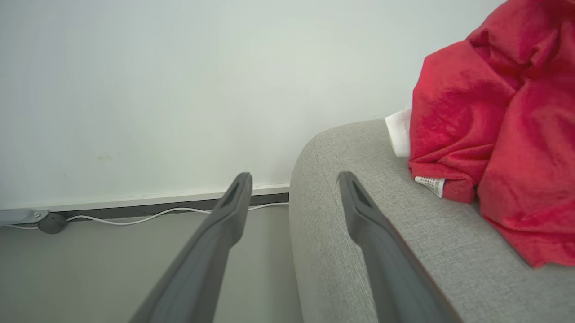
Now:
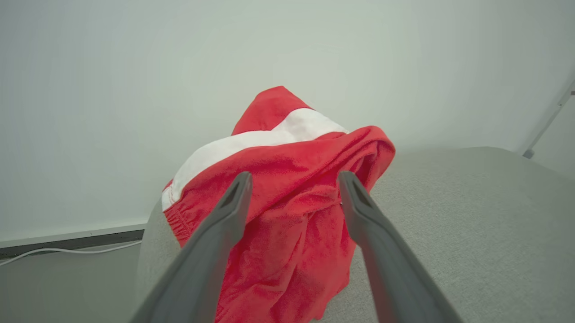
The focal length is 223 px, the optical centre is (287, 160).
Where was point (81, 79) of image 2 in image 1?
[238, 73]
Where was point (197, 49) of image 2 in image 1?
[344, 31]
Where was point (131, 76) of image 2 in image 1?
[280, 66]
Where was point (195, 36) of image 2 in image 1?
[343, 17]
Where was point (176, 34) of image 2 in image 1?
[327, 18]
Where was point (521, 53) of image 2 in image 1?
out of view
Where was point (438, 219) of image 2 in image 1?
out of view
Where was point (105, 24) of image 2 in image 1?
[265, 16]
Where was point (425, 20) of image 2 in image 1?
out of view
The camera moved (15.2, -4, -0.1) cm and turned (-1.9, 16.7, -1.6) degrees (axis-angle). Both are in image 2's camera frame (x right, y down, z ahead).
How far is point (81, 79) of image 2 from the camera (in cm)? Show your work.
Same point in image 1: (238, 73)
Lens distortion: too large to triangulate
Estimated depth ≈ 36.3 cm
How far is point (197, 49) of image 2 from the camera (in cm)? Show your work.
Same point in image 1: (344, 31)
Lens distortion: small
Without the rotation = (344, 31) rotated by (1.9, -16.7, 1.6) degrees = (282, 26)
Shift in x = 282 − 197 = 85 px
Pixels from centre = 282 − 287 = -5 px
Depth = (focal length × move right − pixels from centre × move ahead) ÷ shift = (223 × 15.2 − (-5) × (-0.1)) ÷ 85 = (3389.6 − 0.5) ÷ 85 = 3389.1 ÷ 85 = 39.9 cm
